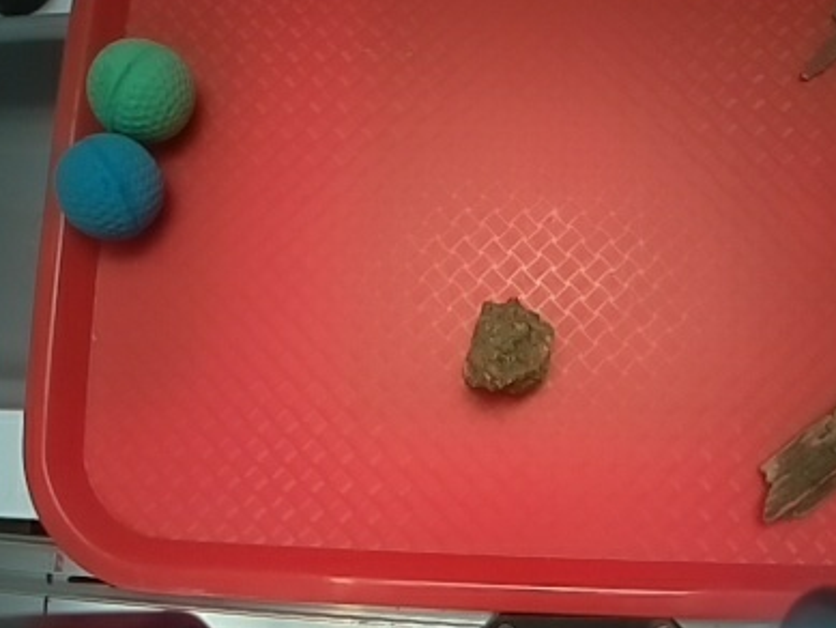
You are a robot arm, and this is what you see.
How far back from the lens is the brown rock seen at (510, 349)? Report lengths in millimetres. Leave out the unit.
281
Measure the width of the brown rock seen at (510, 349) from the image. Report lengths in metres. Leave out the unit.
0.032
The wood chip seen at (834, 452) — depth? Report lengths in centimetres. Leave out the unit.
27.7
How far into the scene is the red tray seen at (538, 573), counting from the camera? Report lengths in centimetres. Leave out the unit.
27.6
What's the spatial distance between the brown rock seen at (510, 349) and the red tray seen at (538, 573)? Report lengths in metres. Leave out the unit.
0.088
